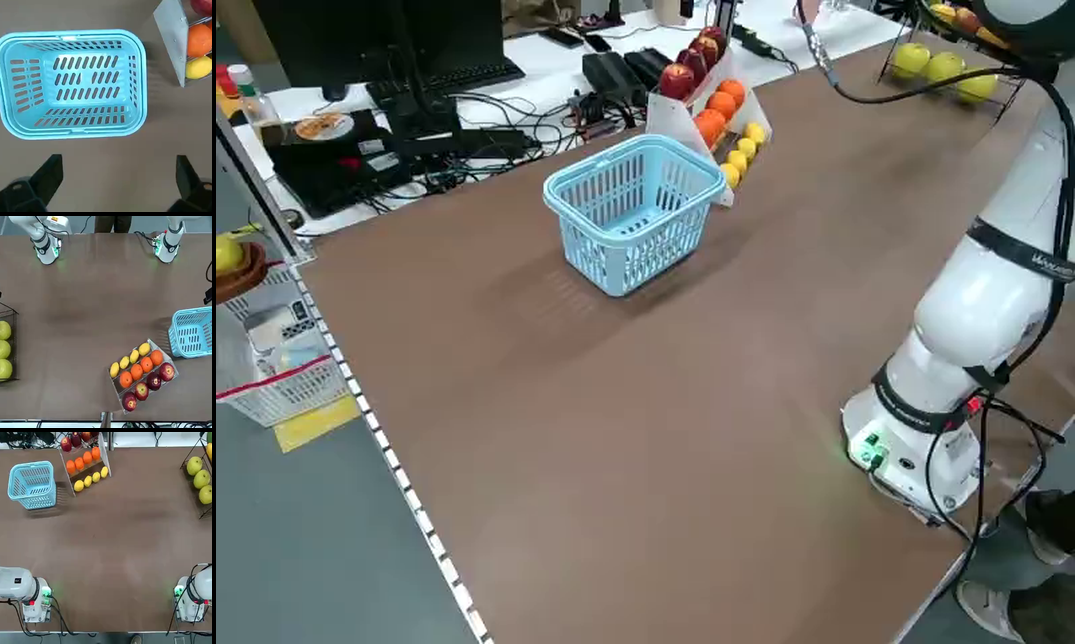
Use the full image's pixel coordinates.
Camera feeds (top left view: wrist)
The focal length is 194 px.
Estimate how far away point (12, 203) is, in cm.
8.3
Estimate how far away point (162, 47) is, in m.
0.584
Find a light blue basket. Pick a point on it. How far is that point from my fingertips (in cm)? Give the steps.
Where the fingertips would meet: pixel (120, 157), depth ≈ 15.6 cm
Light blue basket: pixel (144, 82), depth ≈ 42.0 cm
Ahead = object depth - fingertip depth = 42.0 - 15.6 = 26.4 cm
Right of the fingertips ≈ 3.8 cm
Down from the fingertips ≈ -7.9 cm
Straight-line distance = √(ahead² + right² + down²) = √(26.4² + 3.8² + (-7.9)²) = 27.8 cm
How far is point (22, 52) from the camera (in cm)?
45.8
